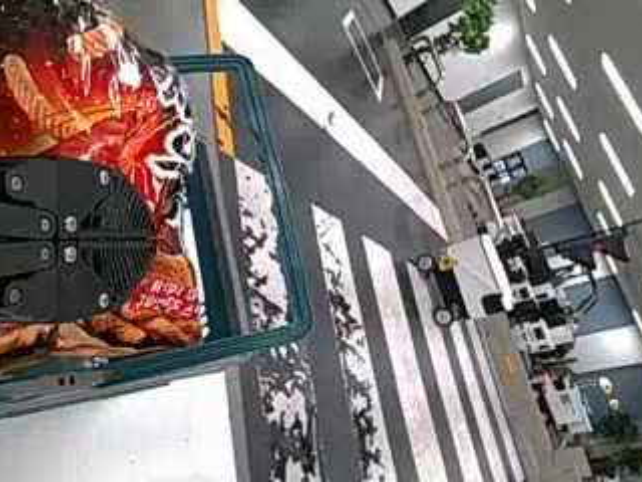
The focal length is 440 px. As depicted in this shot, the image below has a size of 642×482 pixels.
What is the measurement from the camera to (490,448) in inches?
174.86

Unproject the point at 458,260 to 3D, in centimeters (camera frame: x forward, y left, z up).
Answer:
(423.5, -129.9, -18.2)

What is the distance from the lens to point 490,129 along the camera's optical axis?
46.793 ft

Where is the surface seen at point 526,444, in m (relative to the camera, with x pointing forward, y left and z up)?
(5.885, -2.696, -2.688)

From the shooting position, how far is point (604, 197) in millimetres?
9741

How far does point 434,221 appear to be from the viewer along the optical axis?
19.738 ft

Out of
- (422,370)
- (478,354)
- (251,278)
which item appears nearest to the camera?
(251,278)

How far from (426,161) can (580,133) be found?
16.091 ft

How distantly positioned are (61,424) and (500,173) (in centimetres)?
1566.2

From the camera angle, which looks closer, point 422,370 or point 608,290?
point 422,370

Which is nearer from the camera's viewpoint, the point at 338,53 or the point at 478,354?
the point at 338,53

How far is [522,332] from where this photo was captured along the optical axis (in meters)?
8.336

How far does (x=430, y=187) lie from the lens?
6621 millimetres

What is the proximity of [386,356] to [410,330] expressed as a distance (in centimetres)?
68.8

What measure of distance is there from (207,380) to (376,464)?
7.054ft

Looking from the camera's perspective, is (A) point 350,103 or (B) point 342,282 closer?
(B) point 342,282

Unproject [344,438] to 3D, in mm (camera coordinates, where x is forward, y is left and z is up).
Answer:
(2140, -109, -969)

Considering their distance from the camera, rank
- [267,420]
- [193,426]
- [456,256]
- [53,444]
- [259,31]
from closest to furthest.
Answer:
[53,444]
[193,426]
[267,420]
[259,31]
[456,256]

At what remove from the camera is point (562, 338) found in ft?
28.443

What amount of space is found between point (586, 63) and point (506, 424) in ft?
18.477

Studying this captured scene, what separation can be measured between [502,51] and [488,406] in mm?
10061

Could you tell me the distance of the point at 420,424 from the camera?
9.992 feet

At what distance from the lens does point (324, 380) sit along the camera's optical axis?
216.9 cm
